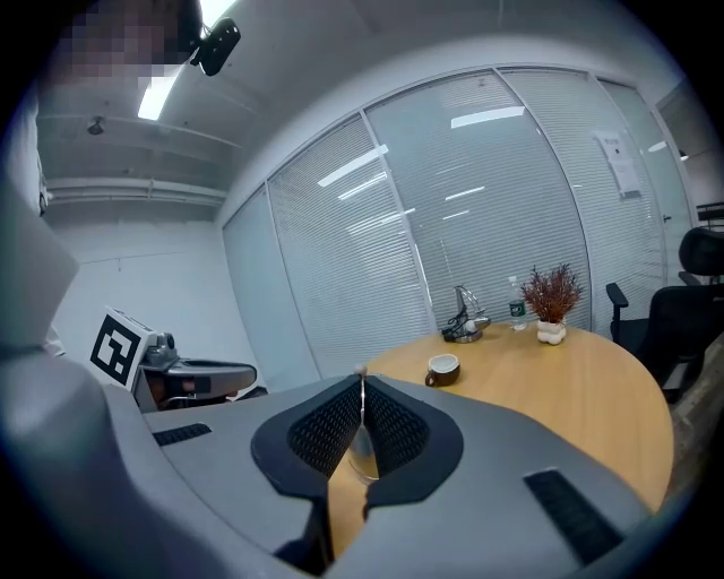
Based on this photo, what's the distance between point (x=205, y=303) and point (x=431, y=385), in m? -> 2.401
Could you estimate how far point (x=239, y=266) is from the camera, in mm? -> 1726
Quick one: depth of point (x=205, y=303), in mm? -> 1614
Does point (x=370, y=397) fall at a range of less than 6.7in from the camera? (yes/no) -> Yes.
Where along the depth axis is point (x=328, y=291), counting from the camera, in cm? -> 125.6
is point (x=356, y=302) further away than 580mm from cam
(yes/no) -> Yes.
